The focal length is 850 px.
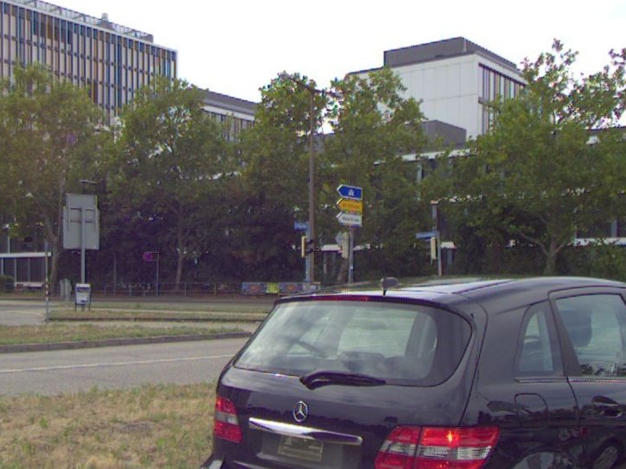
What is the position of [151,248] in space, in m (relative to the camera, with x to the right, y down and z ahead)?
(-11.29, 0.86, 58.06)

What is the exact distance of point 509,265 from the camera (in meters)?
46.8

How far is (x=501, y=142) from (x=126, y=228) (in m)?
26.3

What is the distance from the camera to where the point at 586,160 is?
48.1m

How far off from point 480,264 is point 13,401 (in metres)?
42.0

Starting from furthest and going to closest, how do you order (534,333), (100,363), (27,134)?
(27,134) → (100,363) → (534,333)

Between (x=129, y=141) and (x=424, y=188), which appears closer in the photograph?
(x=424, y=188)

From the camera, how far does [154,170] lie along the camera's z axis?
5471 cm

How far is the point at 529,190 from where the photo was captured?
148ft

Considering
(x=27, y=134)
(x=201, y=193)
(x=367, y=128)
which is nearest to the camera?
(x=367, y=128)

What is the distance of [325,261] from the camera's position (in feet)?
173

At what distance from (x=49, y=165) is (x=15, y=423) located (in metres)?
58.6

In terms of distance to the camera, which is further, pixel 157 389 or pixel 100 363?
pixel 100 363

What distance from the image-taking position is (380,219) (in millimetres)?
51669

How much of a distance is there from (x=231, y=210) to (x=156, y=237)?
581 centimetres

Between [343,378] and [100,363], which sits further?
[100,363]

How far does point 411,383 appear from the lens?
3.52 m

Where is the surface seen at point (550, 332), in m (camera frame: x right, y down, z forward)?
(1.07, 0.44, 4.07)

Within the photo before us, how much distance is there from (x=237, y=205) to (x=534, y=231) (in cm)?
1859

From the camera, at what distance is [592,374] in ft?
13.4

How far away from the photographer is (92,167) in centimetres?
6152

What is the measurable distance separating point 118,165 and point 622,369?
52555 millimetres

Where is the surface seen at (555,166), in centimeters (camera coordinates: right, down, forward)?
(1118, -299, 4243)
